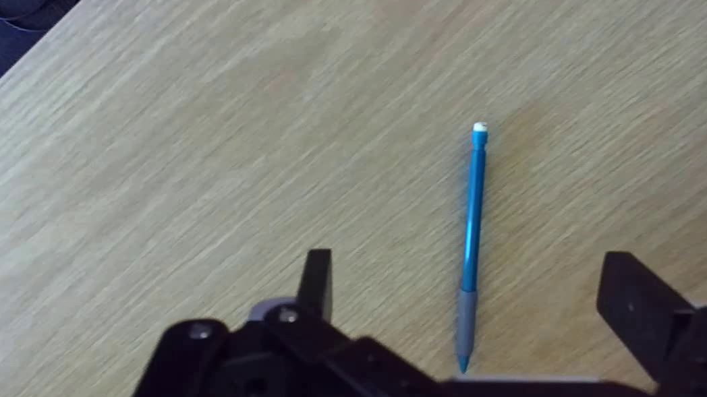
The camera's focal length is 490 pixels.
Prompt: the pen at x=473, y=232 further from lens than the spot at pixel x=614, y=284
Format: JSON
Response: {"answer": true}

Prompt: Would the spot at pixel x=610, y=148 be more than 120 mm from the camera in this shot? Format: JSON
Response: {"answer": true}

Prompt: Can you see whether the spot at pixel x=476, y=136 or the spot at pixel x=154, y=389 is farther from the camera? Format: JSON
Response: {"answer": "spot at pixel x=476, y=136"}

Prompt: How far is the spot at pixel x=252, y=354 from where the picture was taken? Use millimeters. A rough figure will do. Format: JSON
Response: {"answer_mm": 111}

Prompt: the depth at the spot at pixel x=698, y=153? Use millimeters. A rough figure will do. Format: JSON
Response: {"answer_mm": 266}

